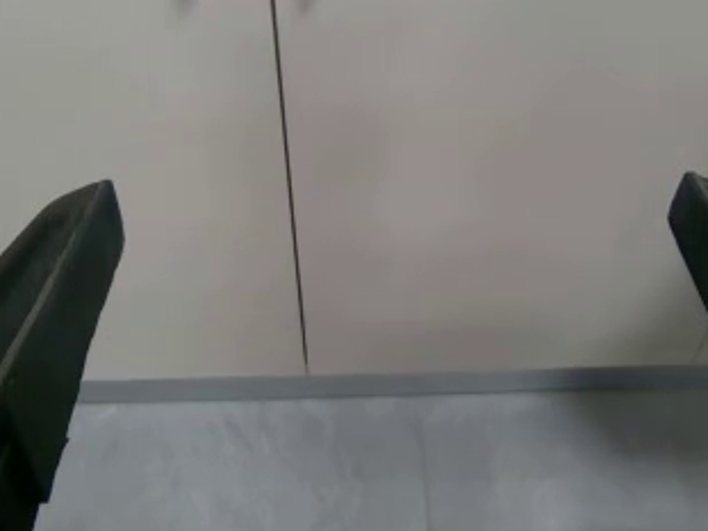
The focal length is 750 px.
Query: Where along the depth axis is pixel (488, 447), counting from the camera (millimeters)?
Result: Around 830 mm.
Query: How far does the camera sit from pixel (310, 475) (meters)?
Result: Around 0.805 m.
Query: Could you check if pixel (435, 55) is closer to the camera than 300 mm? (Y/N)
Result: N.
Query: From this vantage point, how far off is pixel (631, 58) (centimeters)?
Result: Around 53.1 cm.
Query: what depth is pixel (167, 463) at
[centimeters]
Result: Around 81.5 cm.
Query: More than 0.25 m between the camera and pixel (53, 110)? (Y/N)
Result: Y.
